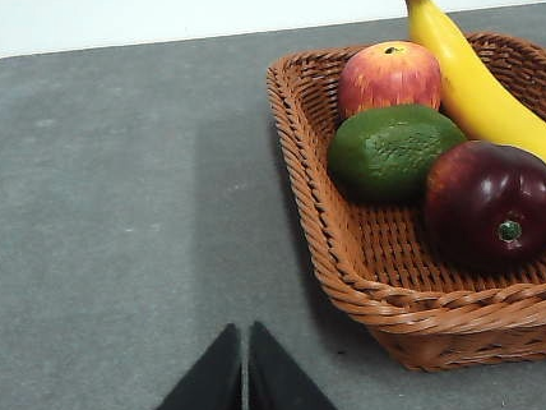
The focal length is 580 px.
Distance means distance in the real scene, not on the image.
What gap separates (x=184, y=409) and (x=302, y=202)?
192 mm

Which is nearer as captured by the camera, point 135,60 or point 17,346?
point 17,346

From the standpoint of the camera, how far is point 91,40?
2.213ft

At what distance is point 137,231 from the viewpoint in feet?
1.18

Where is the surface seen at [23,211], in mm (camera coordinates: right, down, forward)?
(-168, 4, 385)

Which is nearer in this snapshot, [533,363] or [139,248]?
[533,363]

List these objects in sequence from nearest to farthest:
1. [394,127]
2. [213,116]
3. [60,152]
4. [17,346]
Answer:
[17,346] → [394,127] → [60,152] → [213,116]

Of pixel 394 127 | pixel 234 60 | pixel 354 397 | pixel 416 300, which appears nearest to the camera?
pixel 416 300

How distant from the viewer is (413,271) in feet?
0.99

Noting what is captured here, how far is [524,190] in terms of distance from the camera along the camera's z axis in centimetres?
27.2

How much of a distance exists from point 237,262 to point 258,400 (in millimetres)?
228

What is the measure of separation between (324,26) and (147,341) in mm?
521

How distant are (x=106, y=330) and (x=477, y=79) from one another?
27.4cm

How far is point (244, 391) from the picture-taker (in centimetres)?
25.4

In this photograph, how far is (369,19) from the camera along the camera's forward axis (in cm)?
70.9

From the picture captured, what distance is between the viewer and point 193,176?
1.356 ft

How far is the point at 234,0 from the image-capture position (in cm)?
67.3

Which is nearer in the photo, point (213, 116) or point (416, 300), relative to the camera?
point (416, 300)

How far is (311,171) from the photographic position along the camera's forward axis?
292mm

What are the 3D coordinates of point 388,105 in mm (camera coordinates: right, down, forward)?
(73, -63, 369)

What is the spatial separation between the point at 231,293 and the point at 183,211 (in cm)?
8.8

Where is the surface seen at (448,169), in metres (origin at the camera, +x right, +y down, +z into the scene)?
(0.086, -0.018, 0.291)

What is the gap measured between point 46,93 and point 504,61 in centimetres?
41.9
